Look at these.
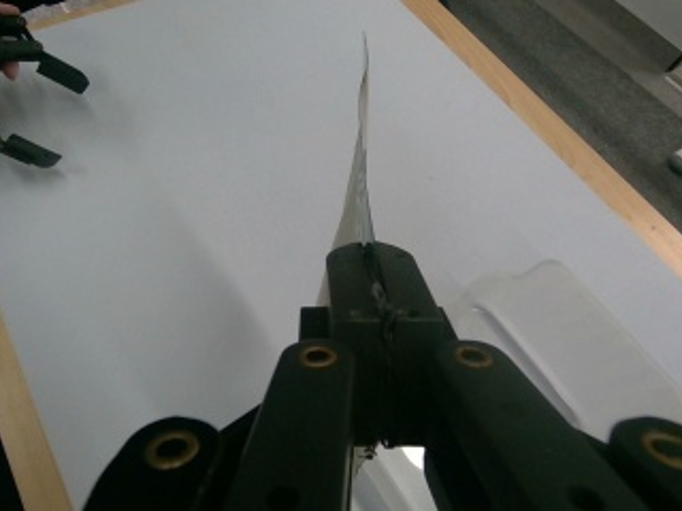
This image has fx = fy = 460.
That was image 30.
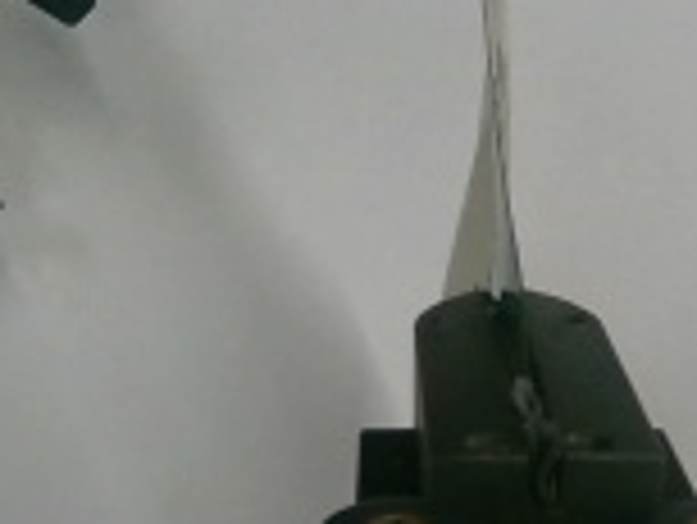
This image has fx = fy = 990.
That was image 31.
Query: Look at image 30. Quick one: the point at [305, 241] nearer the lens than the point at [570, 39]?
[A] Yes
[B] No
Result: A
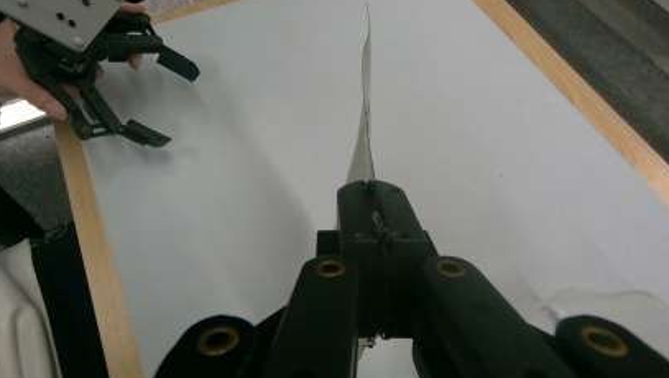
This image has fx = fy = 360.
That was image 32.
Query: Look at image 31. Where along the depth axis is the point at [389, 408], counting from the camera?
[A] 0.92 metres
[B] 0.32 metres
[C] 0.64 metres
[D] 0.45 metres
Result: B
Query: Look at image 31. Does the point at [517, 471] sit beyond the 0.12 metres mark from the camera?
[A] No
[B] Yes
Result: A
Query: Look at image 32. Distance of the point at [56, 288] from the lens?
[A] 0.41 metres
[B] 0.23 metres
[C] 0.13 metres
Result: A
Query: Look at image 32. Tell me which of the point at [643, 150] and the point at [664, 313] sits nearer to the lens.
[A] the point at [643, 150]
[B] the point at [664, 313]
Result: B
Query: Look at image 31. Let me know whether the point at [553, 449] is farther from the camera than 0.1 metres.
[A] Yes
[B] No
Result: B
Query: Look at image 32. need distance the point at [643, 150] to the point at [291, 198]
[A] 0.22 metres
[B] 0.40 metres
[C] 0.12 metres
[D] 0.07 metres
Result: B
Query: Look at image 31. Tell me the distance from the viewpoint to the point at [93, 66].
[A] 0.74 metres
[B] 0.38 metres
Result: B
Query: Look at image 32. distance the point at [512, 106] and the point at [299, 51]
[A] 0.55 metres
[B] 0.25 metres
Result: B
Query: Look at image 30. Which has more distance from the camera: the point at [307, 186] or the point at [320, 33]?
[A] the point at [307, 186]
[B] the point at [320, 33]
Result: B
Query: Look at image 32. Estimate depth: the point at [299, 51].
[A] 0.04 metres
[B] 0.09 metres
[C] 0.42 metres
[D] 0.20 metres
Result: C
